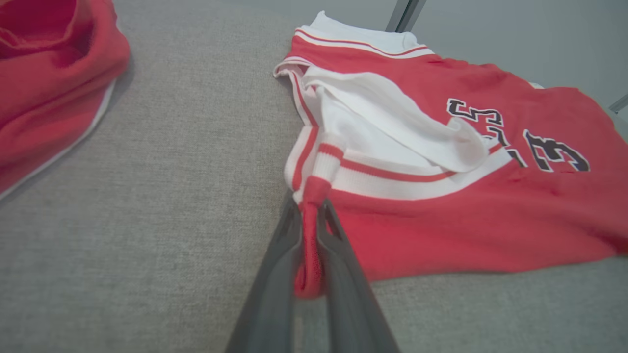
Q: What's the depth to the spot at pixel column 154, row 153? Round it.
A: Approximately 5 inches.
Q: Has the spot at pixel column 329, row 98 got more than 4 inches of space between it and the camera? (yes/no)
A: Yes.
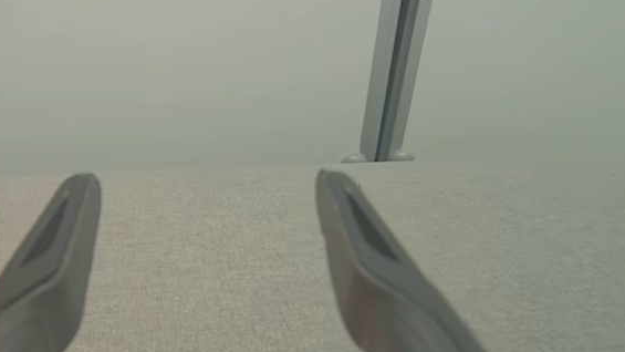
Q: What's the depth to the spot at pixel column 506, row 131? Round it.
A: Approximately 35 inches.
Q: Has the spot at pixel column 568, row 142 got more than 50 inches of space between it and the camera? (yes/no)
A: No.
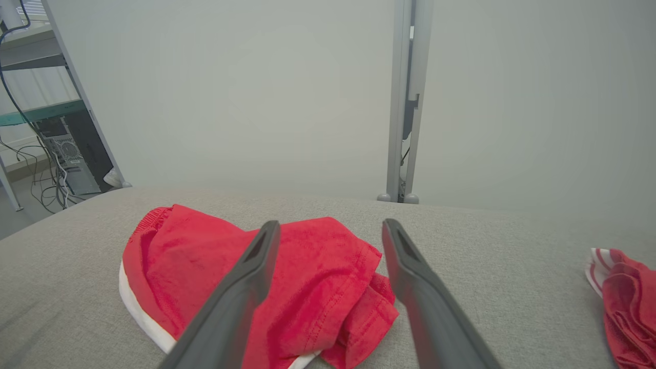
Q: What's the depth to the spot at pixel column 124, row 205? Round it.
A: Approximately 18 inches.
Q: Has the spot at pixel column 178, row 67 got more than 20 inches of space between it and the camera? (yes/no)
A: Yes.
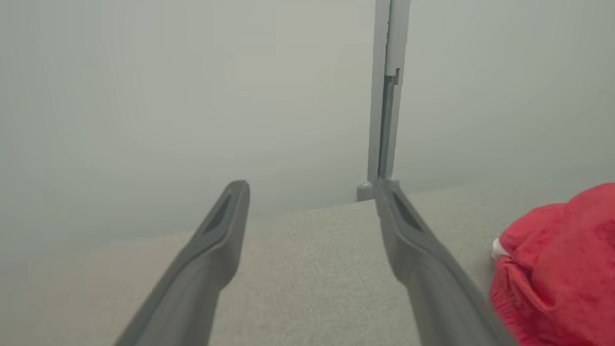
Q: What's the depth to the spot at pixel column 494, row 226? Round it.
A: Approximately 15 inches.
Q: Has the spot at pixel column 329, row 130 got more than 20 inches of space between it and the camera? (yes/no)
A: Yes.
